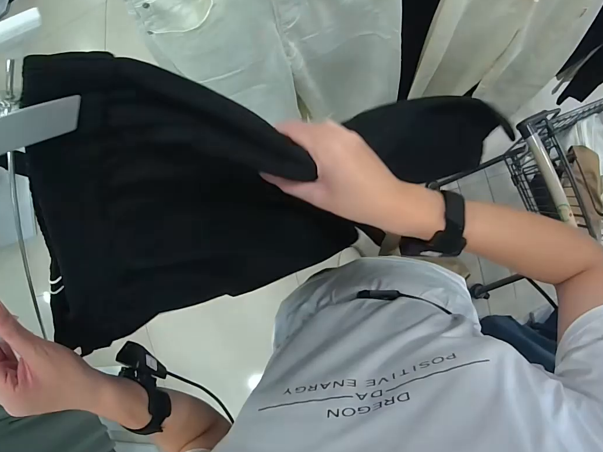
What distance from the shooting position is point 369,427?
0.23 meters

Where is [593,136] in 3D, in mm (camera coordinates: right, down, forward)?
(946, -262, 841)

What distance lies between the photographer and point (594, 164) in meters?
0.81

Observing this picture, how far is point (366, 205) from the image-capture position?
1.090 feet

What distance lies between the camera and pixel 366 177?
12.90 inches

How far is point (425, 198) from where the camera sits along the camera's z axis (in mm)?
337

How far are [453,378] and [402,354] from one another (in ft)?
0.21

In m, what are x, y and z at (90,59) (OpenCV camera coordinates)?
(-0.090, -0.069, 0.121)

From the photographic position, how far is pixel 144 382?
34.7 centimetres

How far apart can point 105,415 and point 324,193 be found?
0.974 feet

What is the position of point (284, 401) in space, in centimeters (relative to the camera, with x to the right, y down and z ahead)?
(-1.4, 15.3, 28.5)

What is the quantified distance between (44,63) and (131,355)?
33.1 cm

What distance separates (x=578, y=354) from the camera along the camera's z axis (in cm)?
22.0

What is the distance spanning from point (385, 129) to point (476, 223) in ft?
0.68

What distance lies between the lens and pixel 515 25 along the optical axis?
546 mm

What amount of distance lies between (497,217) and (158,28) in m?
0.48

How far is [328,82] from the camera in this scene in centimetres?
78.0
